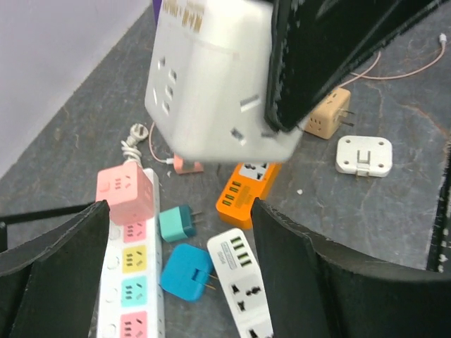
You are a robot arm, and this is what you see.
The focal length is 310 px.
[request] A puck slides from the pink cube at (125, 188) horizontally toward the left border of the image. Will it go over the image's central vertical line?
[reply] no
[request] If y counts upward from the bottom of the image, does min(y of the pink cube at (125, 188), y of the white power strip at (231, 253)) equal the y of the pink cube at (125, 188)?
[reply] no
[request] If someone crossed the white power strip at (231, 253) over to the gripper's opposite side, would it move left or right as seen by the camera?
[reply] left
